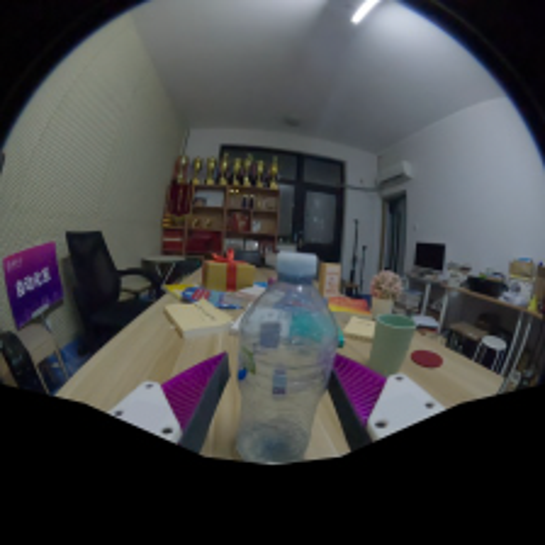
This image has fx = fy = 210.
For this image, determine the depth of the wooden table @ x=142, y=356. About 30.7 cm.
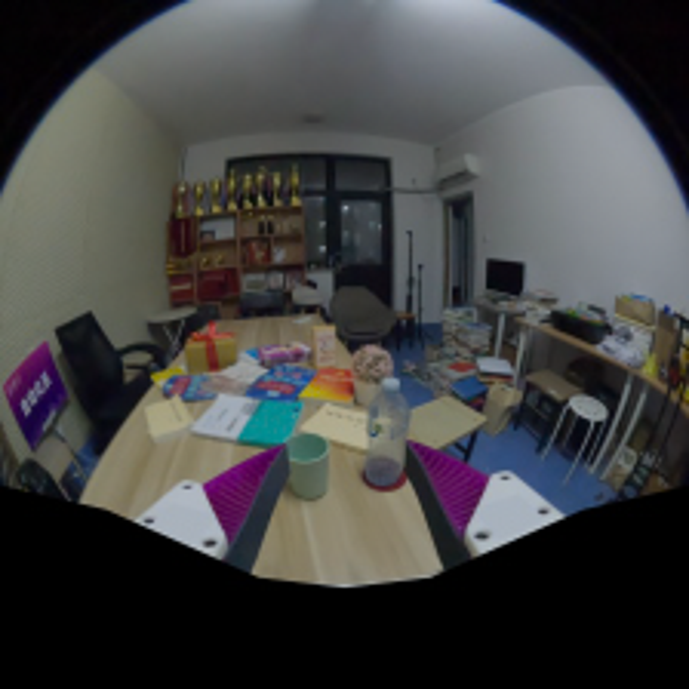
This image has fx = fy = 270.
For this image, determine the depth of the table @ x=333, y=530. About 35.6 cm.
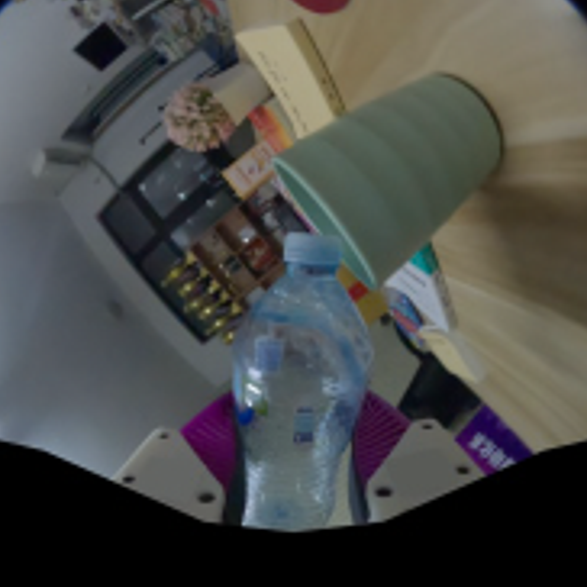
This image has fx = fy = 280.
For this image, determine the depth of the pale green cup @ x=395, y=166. About 9.4 cm.
